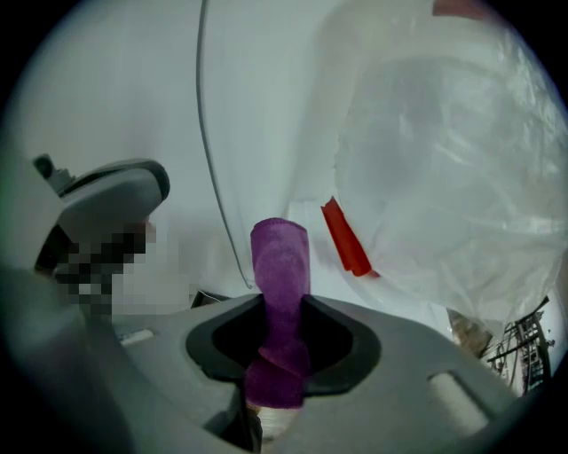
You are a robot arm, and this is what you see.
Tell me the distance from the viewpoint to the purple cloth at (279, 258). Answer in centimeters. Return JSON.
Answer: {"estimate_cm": 10.2}
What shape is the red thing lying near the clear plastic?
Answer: It is a narrow, elongated strip, roughly rectangular.
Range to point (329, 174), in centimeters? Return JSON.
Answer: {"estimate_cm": 22.4}
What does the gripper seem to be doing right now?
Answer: It seems to be holding a soft-looking purple item between its jaws.
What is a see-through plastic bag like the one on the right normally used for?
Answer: Holding or carrying things
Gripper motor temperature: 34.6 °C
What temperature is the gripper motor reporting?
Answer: 34.6 °C
